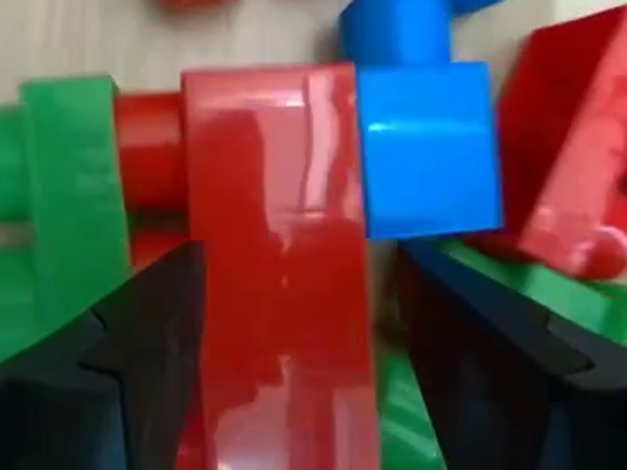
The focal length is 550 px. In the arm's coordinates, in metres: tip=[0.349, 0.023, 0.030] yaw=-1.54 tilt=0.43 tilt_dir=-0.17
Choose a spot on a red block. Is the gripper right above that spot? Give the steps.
Red block: at (270, 225)
Where the gripper would land: (297, 256)
Error right in the image: about -0.006 m
Error up in the image: about 0.007 m
Image right, in the arm's axes = (cos(yaw), sin(yaw)) = (cos(-1.54), sin(-1.54)) = (0.031, -1.000)
Image up, in the arm's axes = (-sin(yaw), cos(yaw)) = (1.000, 0.031)
Move = error right * image right + error up * image up = -0.006 * (0.031, -1.000) + 0.007 * (1.000, 0.031) = (0.007, 0.006) m
New position = tip + move = (0.349, 0.023) + (0.007, 0.006) = (0.356, 0.029) m
Distance to move = sqrt(0.007^2 + 0.006^2) = 0.009 m
Lined up (within 0.02 m)? 0.009 < 0.02, so yes
